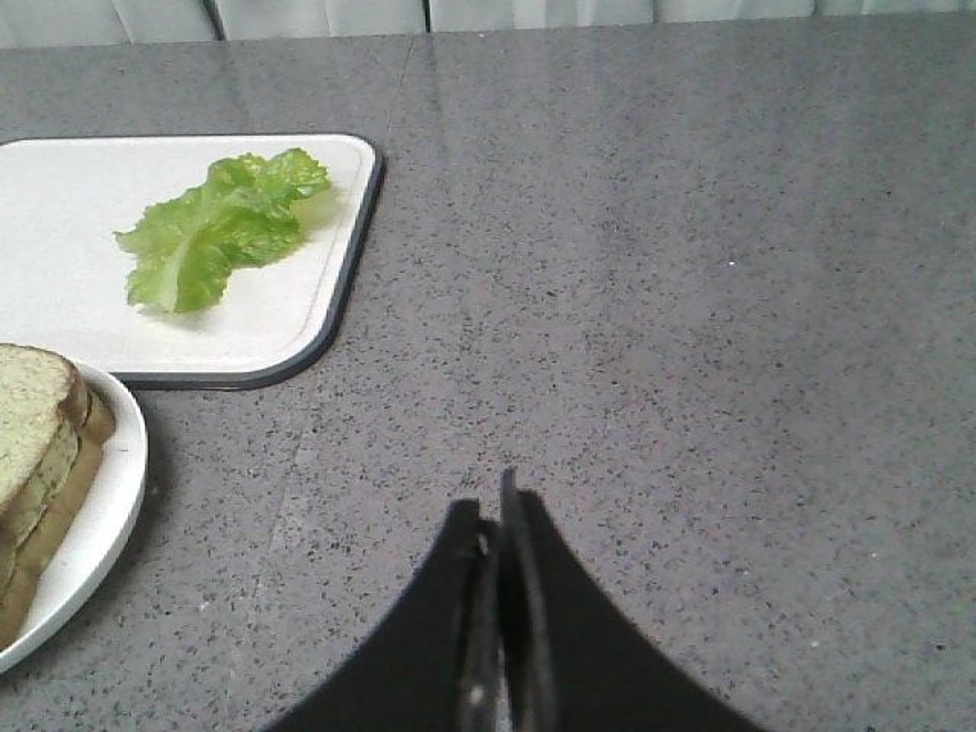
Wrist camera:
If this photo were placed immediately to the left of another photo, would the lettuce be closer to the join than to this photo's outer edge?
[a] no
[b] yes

[a]

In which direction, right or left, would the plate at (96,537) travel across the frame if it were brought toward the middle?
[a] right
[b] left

[a]

